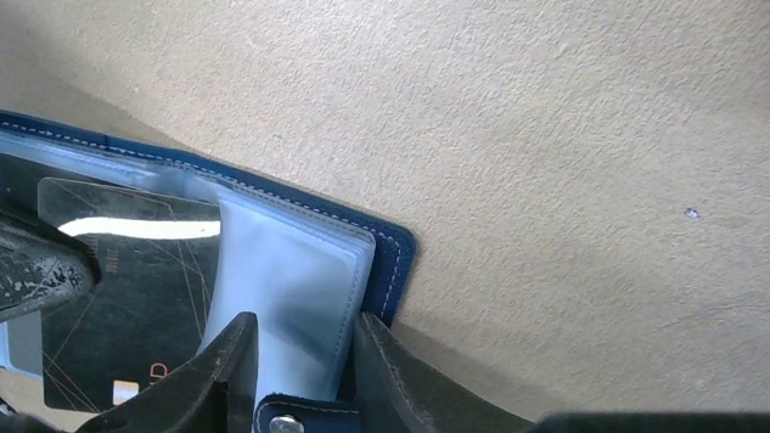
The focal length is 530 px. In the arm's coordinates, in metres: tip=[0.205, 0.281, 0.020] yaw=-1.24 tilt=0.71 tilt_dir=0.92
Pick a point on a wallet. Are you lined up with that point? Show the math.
Wallet: at (309, 268)
Going straight down, the gripper lands at: (311, 316)
Offset right in the picture ~ 0.000 m
Offset up in the picture ~ 0.015 m
Picture right, in the arm's axes = (cos(yaw), sin(yaw)) = (cos(-1.24), sin(-1.24)) = (0.325, -0.946)
Picture up, in the arm's axes = (-sin(yaw), cos(yaw)) = (0.946, 0.325)
Move = offset right * picture right + offset up * picture up = 0.000 * (0.325, -0.946) + 0.015 * (0.946, 0.325) = (0.014, 0.005) m
New position = tip + move = (0.205, 0.281) + (0.014, 0.005) = (0.219, 0.286) m
Distance to move = sqrt(0.014**2 + 0.005**2) = 0.015 m
Lined up (within 0.02 m)? 0.015 < 0.02, so yes
